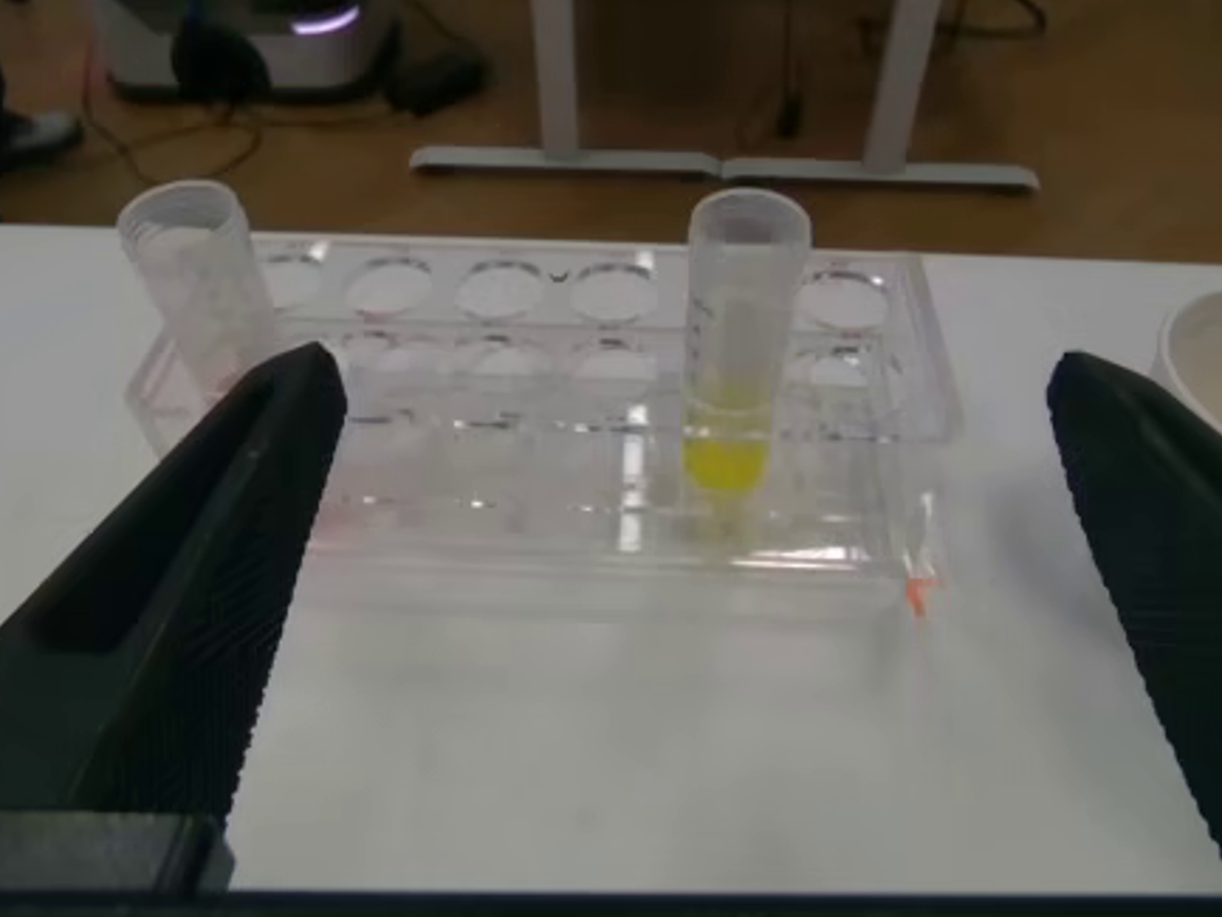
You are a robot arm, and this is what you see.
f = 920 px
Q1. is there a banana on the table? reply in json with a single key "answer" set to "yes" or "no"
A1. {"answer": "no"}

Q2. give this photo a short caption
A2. gripper facing a clear rack on a white table

Q3. What depth would a depth sensor at the camera report for the yellow tube @ column 740, row 339? [millimetres] Digits only.
A3. 238

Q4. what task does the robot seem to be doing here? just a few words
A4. handling lab tubes in a rack

Q5. How wide is the yellow tube @ column 740, row 339 where the fingers would close on it? [millimetres] Digits only.
A5. 26

